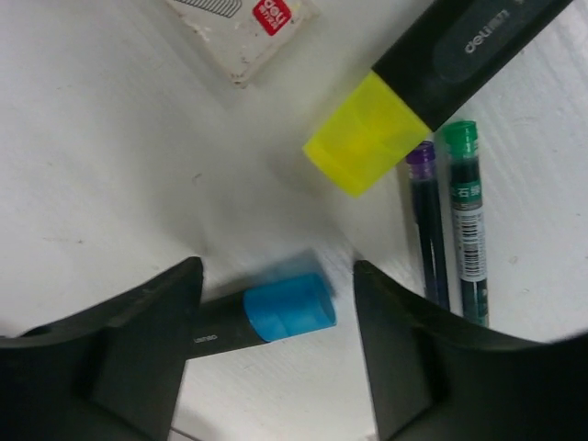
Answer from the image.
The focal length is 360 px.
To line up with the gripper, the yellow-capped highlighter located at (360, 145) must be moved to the left in this image.
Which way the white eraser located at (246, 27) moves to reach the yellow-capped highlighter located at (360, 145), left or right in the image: right.
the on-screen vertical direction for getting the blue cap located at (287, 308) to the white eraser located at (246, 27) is up
